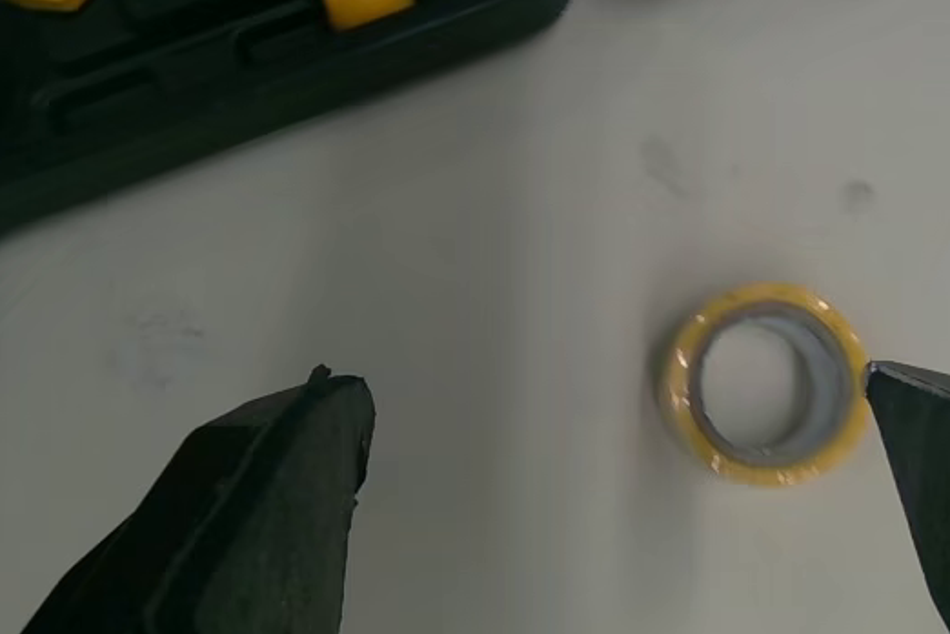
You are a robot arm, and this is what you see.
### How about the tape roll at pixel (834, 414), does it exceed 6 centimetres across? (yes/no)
No

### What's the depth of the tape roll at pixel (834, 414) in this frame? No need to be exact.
From the lens, the tape roll at pixel (834, 414) is about 16 centimetres away.

